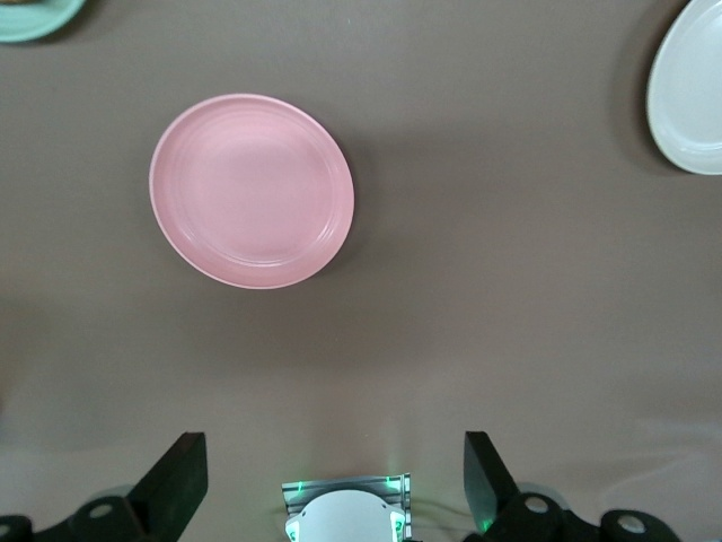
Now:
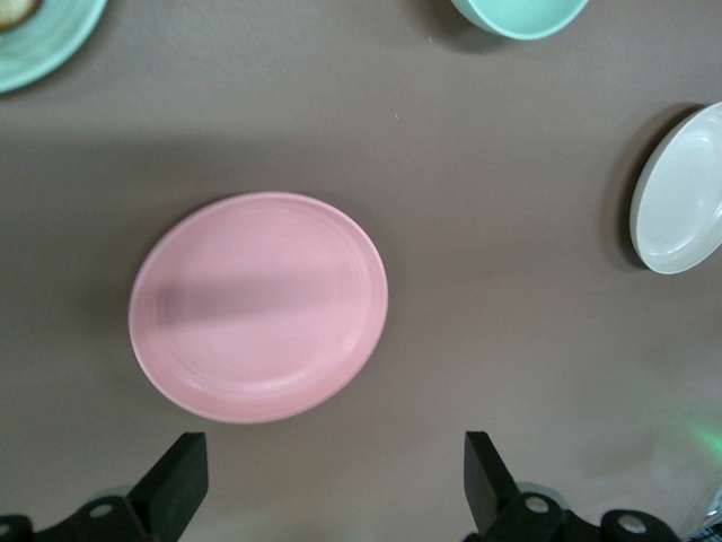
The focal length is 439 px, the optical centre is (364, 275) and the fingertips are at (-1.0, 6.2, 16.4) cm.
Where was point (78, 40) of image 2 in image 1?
out of view
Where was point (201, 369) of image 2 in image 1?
[205, 235]
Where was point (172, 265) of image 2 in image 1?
[178, 147]
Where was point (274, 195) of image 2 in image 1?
[240, 95]
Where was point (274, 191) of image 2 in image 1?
[241, 92]
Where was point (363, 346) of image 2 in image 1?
[339, 233]
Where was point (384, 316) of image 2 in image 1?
[352, 208]
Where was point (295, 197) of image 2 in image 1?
[257, 97]
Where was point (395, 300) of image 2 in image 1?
[373, 196]
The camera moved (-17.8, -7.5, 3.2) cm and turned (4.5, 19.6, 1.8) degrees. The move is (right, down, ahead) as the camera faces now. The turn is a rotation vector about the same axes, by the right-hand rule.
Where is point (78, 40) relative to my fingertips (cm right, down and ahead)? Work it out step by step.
In image 1: out of view, so can't triangulate
Depth by eye: about 23.6 cm
Right of the camera: about -15.6 cm
Down from the camera: about -12.8 cm
Offset = (right, down, depth) - fingertips = (-15.6, -12.8, 23.6) - (-1.0, 6.2, 16.4) = (-14.6, -19.0, 7.2) cm
If I closed now, would that point be between the fingertips? no
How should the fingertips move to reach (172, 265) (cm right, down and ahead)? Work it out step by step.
In image 1: (178, 147)
Lens distortion: small
Corrected for the turn = (178, 147) rotated by (-4.5, -19.6, -1.8) degrees = (-36, 167)
Shift in x = -36 - 172 = -208 px
Pixels from centre = -36 - 364 = -400 px
Depth = (focal length * move right - pixels from centre * move ahead) / shift = (439 * (-17.8) - (-400) * 3.2) / (-208) = (-7814.2 - (-1280)) / (-208) = -6534.2 / (-208) = 31.4 cm
Right of the camera: about -13.9 cm
Down from the camera: about -0.7 cm
Offset = (right, down, depth) - fingertips = (-13.9, -0.7, 31.4) - (-1.0, 6.2, 16.4) = (-12.9, -6.9, 15.0) cm
If I closed now, would that point be between the fingertips? no
